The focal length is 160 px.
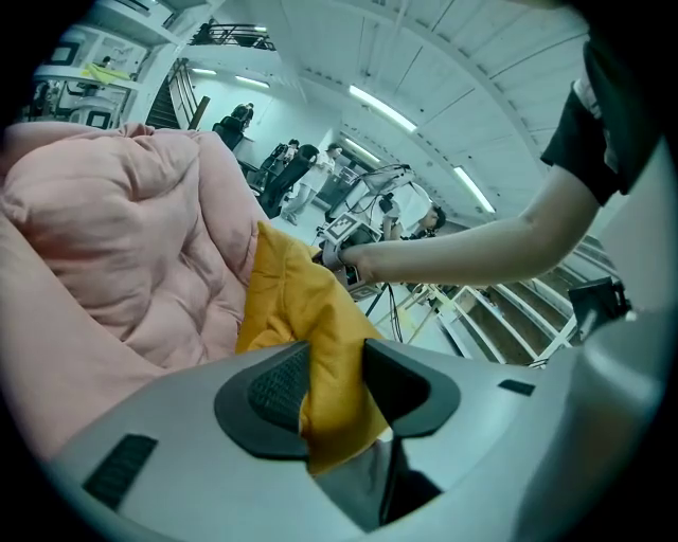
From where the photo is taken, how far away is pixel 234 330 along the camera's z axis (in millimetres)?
375

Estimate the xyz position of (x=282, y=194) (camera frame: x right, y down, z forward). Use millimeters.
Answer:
(-527, -703, 1436)

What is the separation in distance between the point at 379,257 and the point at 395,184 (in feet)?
3.858

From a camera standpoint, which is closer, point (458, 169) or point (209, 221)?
point (209, 221)

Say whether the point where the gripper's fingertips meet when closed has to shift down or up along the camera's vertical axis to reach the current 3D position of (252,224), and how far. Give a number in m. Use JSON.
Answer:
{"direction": "up", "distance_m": 0.183}

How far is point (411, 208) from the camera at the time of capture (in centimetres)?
122.0

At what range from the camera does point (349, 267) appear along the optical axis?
0.276m

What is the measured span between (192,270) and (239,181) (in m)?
0.283

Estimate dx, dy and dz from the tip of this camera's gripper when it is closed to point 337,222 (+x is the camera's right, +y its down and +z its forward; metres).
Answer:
(-0.006, -0.139, 0.198)

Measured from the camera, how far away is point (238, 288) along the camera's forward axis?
1.487ft

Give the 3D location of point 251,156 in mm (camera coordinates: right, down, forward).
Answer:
(-2191, -2852, 3356)

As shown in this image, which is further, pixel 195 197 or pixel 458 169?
pixel 458 169

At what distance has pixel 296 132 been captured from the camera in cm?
329.5

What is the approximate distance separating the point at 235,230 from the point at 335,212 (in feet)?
3.384

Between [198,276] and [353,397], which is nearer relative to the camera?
[353,397]

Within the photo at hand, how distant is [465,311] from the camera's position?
2.878m

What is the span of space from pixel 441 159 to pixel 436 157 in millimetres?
115

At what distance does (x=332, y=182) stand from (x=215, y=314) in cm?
517.1

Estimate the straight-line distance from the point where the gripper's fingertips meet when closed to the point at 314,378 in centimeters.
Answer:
3.6

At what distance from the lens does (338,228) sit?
296 millimetres

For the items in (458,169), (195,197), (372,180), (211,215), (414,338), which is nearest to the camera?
(195,197)

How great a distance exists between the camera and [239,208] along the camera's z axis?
0.406 metres

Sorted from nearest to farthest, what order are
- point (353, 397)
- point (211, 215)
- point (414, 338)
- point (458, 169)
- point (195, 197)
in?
point (353, 397) < point (195, 197) < point (211, 215) < point (414, 338) < point (458, 169)

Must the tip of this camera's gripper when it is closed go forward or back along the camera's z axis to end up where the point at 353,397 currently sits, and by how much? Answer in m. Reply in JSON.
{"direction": "back", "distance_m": 0.022}

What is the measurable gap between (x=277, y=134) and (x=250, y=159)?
0.926 m

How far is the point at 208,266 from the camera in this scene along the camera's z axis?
0.329 meters

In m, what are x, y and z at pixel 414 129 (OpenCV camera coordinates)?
(1.239, -2.166, 1.910)
